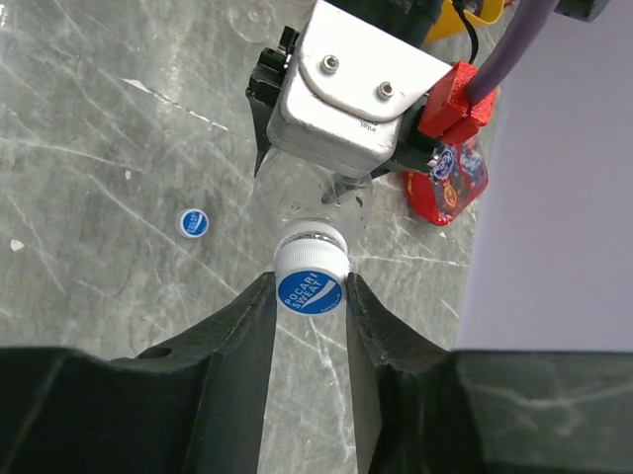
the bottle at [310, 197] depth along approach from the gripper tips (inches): 1.4
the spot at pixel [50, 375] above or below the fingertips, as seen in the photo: below
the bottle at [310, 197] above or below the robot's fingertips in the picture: above
